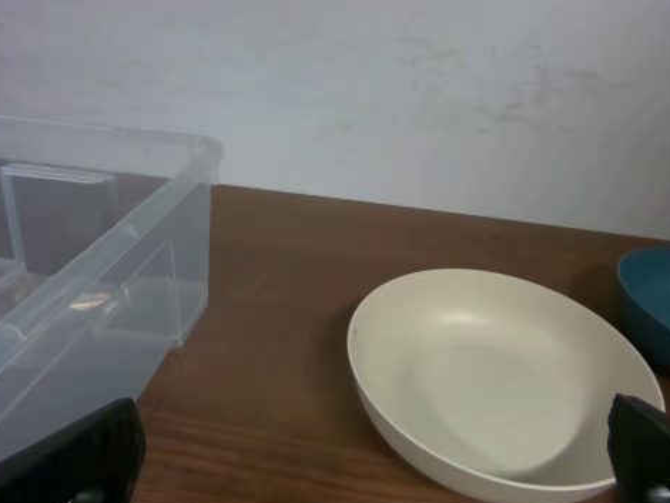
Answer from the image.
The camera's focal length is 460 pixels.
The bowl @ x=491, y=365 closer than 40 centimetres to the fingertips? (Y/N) Y.
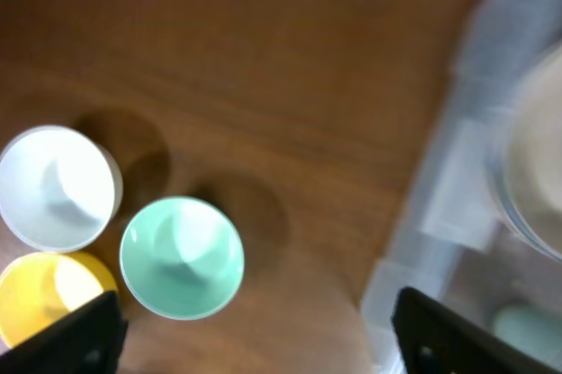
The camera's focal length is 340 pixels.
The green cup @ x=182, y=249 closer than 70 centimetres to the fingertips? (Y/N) Y.
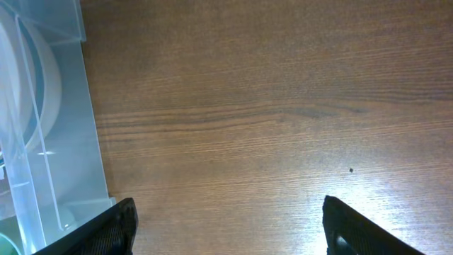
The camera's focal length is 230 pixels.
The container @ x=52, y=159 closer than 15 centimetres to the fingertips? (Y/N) N.
